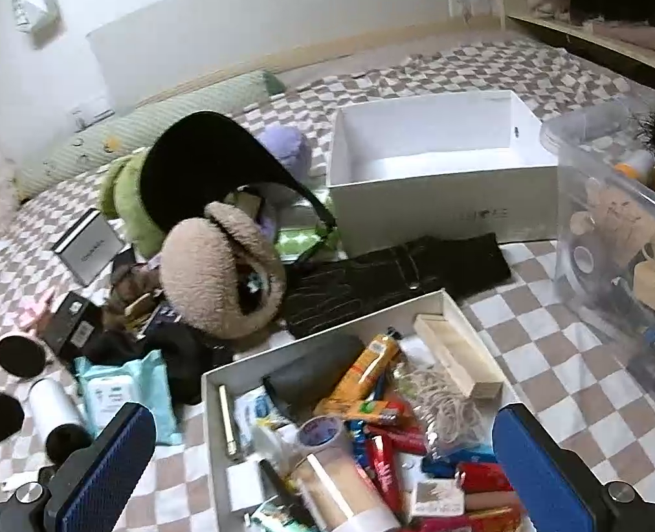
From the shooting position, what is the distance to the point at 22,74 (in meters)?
0.92

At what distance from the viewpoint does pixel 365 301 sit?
1.481ft

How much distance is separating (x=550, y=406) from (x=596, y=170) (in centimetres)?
21.9

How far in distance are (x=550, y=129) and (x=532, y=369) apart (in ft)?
0.78

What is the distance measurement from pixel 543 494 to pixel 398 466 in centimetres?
26.1

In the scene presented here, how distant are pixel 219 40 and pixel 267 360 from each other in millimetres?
1091

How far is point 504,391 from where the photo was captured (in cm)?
31.2

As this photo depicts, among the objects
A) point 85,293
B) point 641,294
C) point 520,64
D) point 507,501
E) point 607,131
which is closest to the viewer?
point 507,501

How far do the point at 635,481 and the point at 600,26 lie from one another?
4.038 feet

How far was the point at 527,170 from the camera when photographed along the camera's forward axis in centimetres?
41.9

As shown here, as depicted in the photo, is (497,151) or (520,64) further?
(520,64)

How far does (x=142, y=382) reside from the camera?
390mm

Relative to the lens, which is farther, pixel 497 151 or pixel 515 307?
pixel 497 151

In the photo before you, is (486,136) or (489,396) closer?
(489,396)

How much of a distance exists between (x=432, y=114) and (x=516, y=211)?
0.866 feet

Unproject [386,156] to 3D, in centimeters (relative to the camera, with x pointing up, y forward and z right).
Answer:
(19.7, 69.2, 10.5)

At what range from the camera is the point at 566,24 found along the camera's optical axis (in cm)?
95.1

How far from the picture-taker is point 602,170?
262 millimetres

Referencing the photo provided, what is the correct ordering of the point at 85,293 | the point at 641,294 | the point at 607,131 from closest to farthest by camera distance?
the point at 641,294, the point at 607,131, the point at 85,293

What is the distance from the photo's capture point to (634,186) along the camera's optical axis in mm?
233

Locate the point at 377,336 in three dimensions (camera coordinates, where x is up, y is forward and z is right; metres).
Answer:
(-0.068, 0.381, 0.049)

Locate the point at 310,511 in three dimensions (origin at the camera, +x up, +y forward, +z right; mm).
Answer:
(-191, 270, -13)

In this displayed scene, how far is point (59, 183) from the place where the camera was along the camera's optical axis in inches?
41.22
